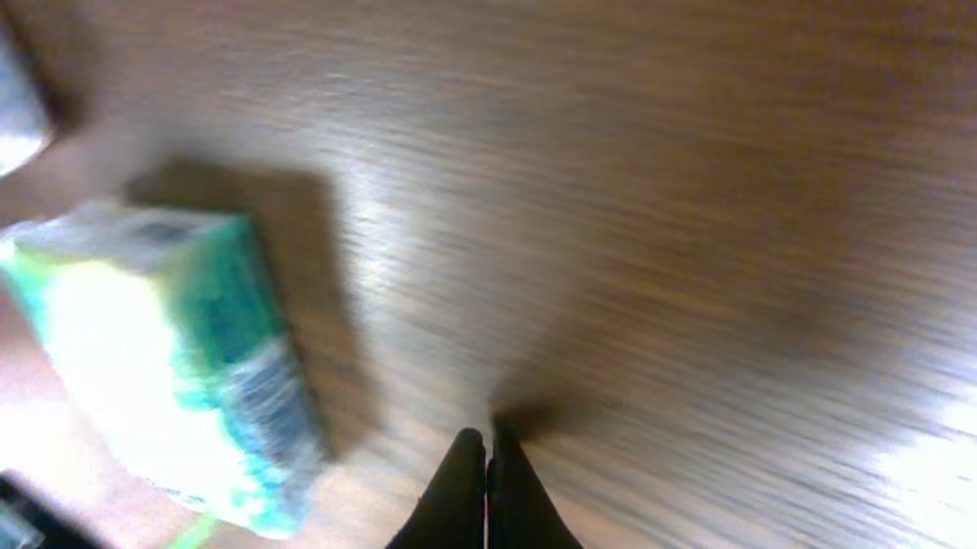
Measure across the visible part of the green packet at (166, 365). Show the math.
Real span ≈ 7.7 cm
Edge pixels: (111, 203), (218, 518)
Span in the image = √((218 − 111)² + (518 − 203)²) = 333 px
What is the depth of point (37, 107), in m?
0.111
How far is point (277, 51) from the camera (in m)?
0.075
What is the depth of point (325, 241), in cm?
9.1
